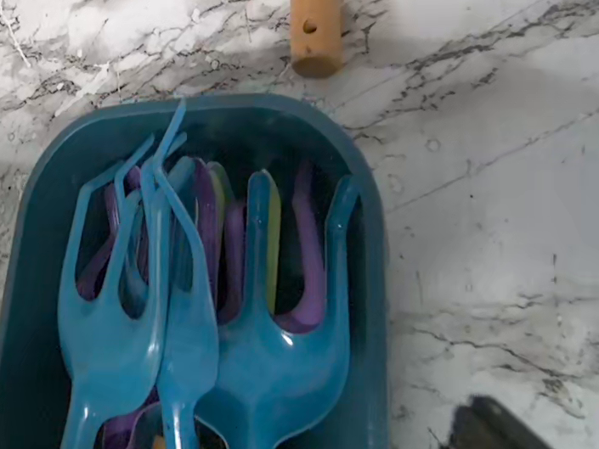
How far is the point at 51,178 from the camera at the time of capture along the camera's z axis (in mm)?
255

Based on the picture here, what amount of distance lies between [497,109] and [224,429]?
161 mm

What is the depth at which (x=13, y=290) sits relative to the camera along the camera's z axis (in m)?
0.247

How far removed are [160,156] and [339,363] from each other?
0.096 metres

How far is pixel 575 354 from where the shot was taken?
0.777ft

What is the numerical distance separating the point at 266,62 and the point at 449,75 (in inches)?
3.52

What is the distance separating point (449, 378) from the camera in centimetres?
24.9

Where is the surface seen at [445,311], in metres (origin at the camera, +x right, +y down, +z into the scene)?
(0.054, 0.029, 0.252)

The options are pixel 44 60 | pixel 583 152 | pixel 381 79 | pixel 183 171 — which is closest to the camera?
pixel 183 171

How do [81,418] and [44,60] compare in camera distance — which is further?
[44,60]

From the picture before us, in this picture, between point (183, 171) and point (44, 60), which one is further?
point (44, 60)

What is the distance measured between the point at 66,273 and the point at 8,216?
4.98 inches

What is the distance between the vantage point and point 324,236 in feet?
0.807

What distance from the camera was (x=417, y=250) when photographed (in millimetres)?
258

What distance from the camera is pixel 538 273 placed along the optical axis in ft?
0.798

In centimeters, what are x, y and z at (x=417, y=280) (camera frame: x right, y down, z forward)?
(4.5, 1.9, 25.7)

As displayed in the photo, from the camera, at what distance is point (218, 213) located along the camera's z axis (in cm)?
23.5
